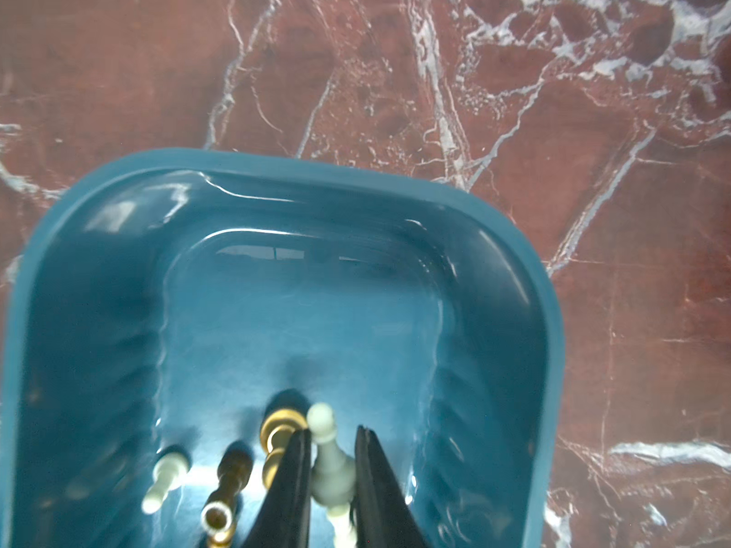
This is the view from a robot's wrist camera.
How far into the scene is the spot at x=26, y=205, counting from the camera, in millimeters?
133
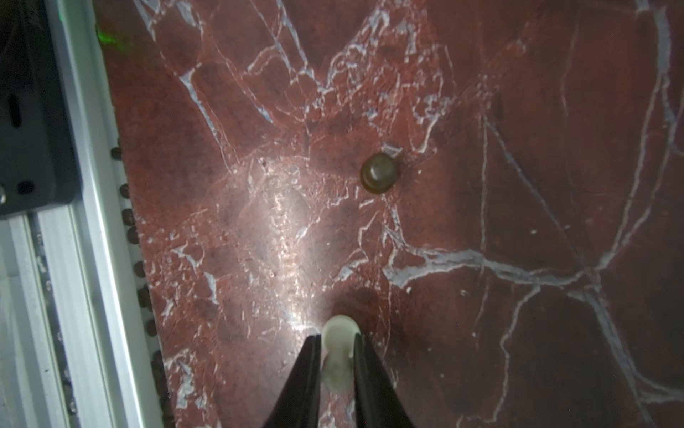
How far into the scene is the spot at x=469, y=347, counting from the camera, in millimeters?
104
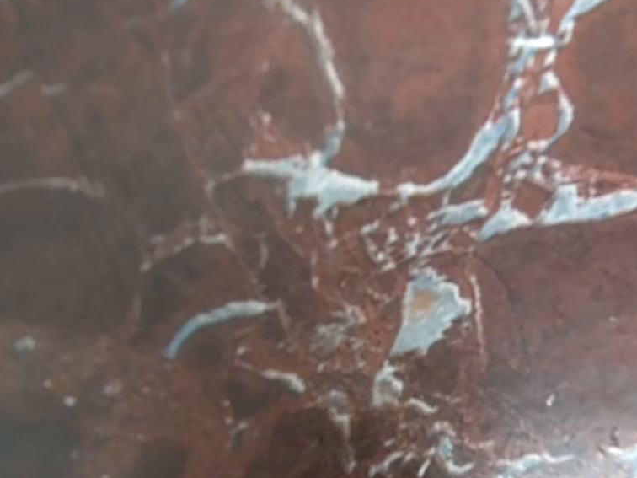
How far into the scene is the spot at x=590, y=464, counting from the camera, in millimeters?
86
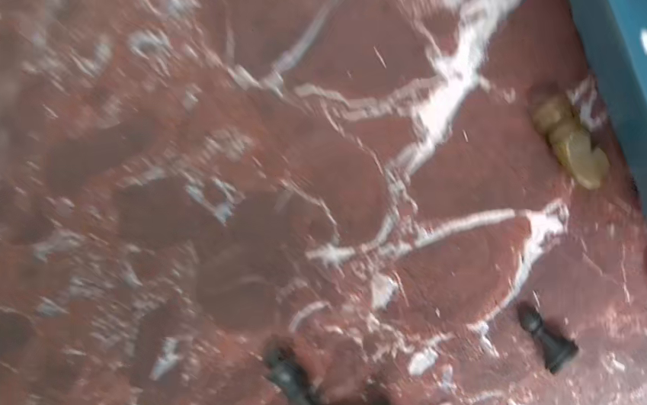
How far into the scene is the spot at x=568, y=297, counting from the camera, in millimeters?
199
